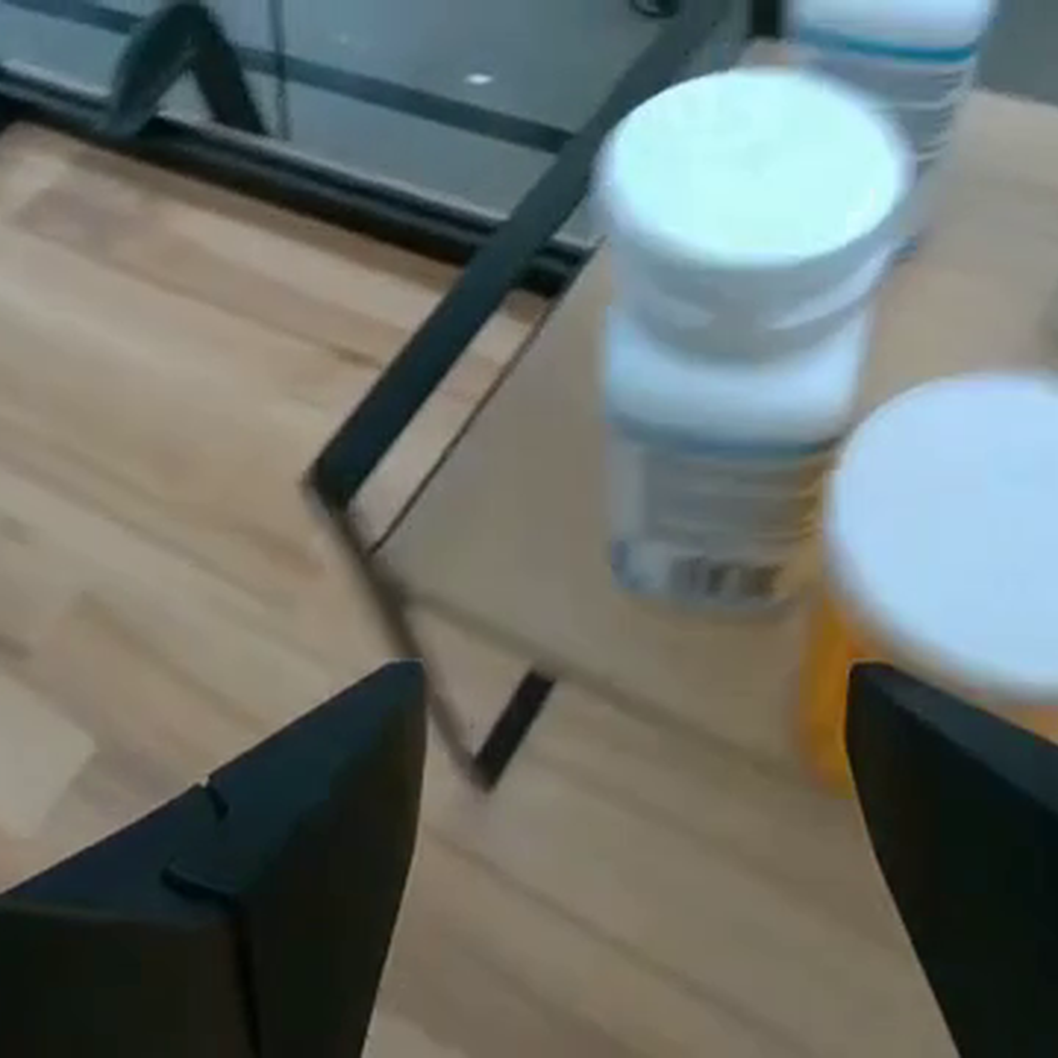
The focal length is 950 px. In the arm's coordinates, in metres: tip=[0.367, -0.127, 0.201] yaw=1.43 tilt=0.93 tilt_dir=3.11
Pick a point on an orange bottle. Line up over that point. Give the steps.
Orange bottle: pixel (1006, 574)
Spot straight below the gripper: (688, 972)
Offset right in the picture ≈ 0.042 m
Offset up in the picture ≈ 0.012 m
Picture right, in the arm's axes = (cos(yaw), sin(yaw)) = (cos(1.43), sin(1.43)) = (0.140, 0.990)
Picture up, in the arm's axes = (-sin(yaw), cos(yaw)) = (-0.990, 0.140)
Move = offset right × picture right + offset up × picture up = 0.042 × (0.140, 0.990) + 0.012 × (-0.990, 0.140) = (-0.006, 0.043) m
Target = tip + move = (0.367, -0.127) + (-0.006, 0.043) = (0.361, -0.084) m
Length of the move = √((-0.006)² + 0.043²) = 0.043 m
Lined up before the move (within 0.02 m)? 0.043 ≥ 0.02, so no
